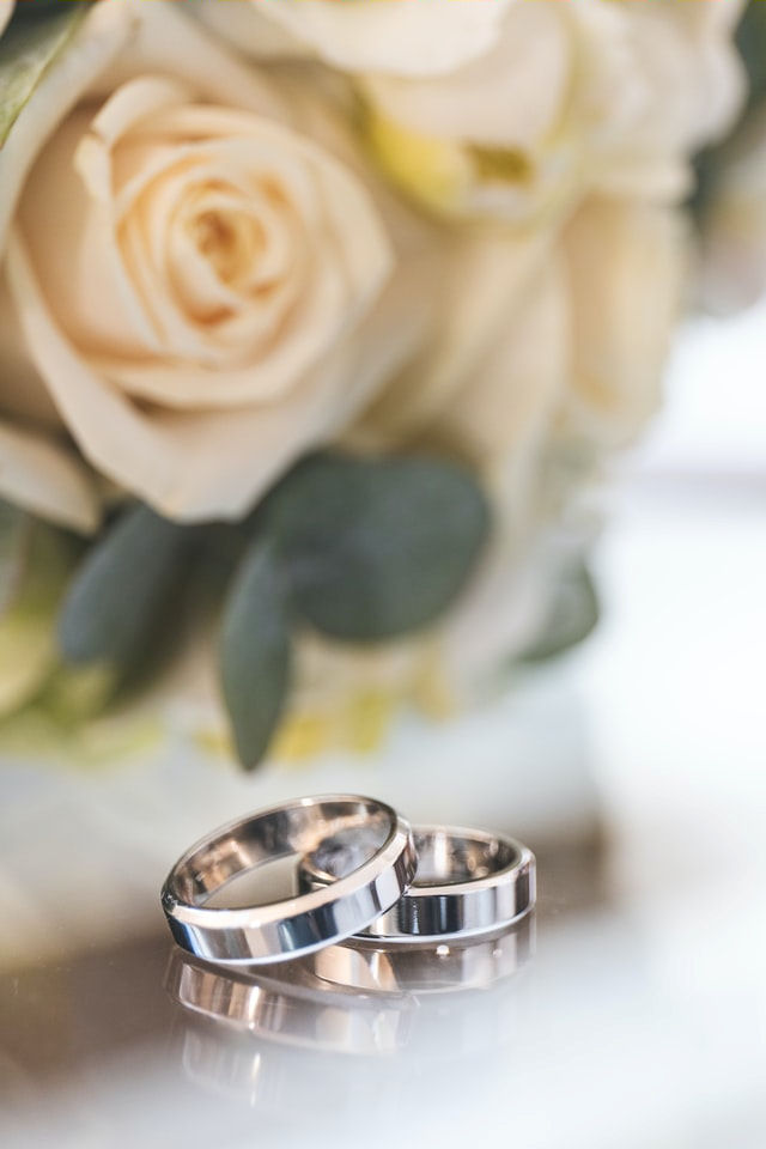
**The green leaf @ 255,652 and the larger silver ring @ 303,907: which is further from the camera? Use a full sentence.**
Of the green leaf @ 255,652 and the larger silver ring @ 303,907, the one sitting further away is the green leaf.

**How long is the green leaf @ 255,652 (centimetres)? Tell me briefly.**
Tip to tip, the green leaf @ 255,652 measures about 2.6 cm.

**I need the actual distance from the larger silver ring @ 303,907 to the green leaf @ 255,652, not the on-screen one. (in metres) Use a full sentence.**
The distance from the larger silver ring @ 303,907 to the green leaf @ 255,652 is 0.055 m.

